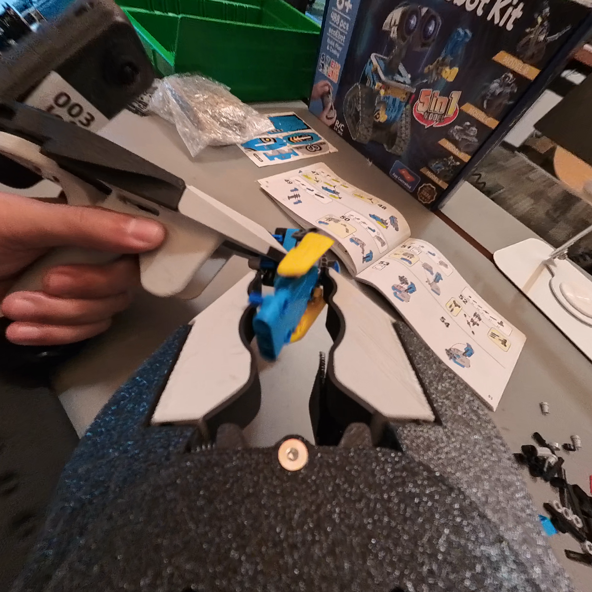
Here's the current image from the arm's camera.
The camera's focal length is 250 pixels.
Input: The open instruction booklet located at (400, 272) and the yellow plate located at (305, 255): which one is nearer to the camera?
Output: yellow plate
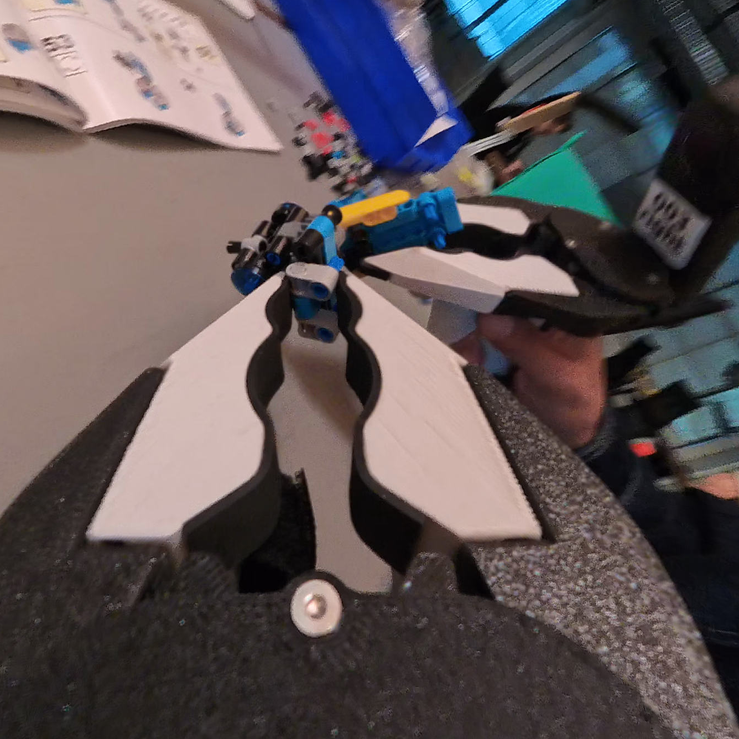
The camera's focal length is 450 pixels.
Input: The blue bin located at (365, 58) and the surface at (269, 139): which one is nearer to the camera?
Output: surface at (269, 139)
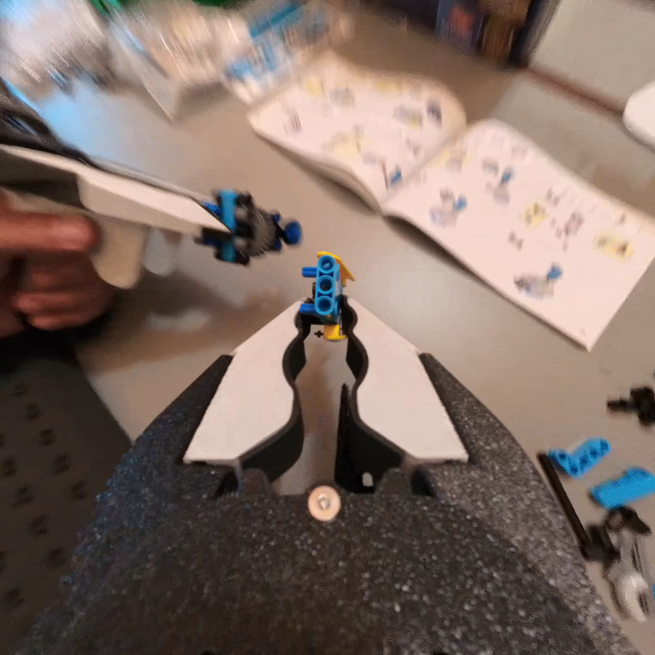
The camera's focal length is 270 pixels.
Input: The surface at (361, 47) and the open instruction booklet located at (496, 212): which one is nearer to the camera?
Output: open instruction booklet located at (496, 212)
